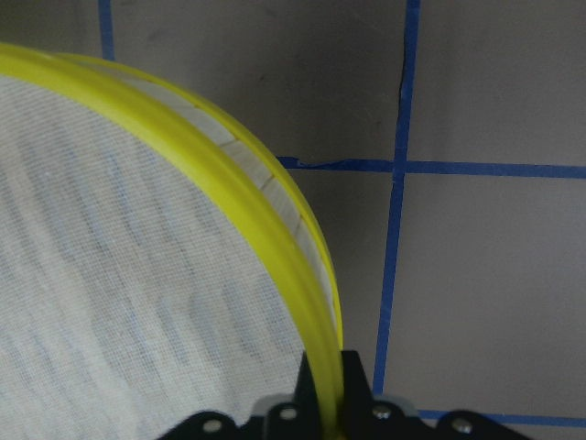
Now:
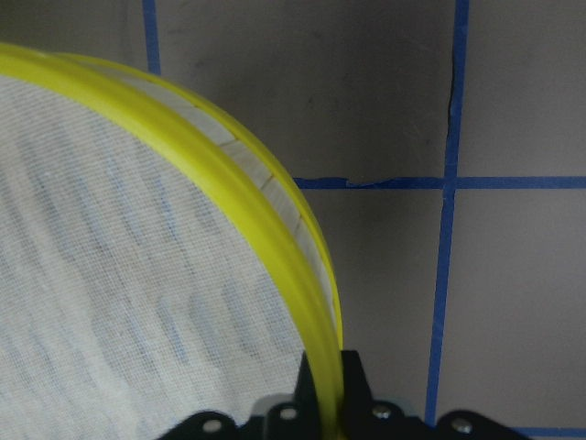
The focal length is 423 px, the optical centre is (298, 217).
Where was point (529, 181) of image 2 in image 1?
[477, 168]
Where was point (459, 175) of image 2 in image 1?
[408, 159]
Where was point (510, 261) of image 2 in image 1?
[457, 247]
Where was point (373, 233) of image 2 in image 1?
[323, 214]
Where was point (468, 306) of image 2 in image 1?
[415, 291]
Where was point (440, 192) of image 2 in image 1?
[390, 175]
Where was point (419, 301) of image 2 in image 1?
[368, 284]
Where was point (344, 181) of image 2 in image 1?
[295, 160]
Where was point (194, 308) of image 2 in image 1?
moved
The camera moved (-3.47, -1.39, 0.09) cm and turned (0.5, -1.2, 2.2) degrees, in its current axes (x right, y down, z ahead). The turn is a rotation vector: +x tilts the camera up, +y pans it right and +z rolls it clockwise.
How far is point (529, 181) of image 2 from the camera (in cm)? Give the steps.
Match in image 1: (477, 168)
Lens distortion: small
With the camera's turn undone = (477, 168) rotated by (-0.5, 1.2, -2.2) degrees = (485, 164)
Shift in x = 485 - 529 = -44 px
Pixels from centre = 485 - 298 = 187 px
Depth = (focal length * move right - pixels from centre * move ahead) / shift = (423 * (-3.47) - 187 * 0.09) / (-44) = (-1467.81 - 16.83) / (-44) = -1484.64 / (-44) = 33.7 cm
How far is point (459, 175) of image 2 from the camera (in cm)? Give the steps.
Match in image 1: (408, 159)
Lens distortion: small
With the camera's turn undone = (408, 159) rotated by (-0.5, 1.2, -2.2) degrees = (415, 158)
Shift in x = 415 - 459 = -44 px
Pixels from centre = 415 - 298 = 117 px
Depth = (focal length * move right - pixels from centre * move ahead) / shift = (423 * (-3.47) - 117 * 0.09) / (-44) = (-1467.81 - 10.53) / (-44) = -1478.34 / (-44) = 33.6 cm
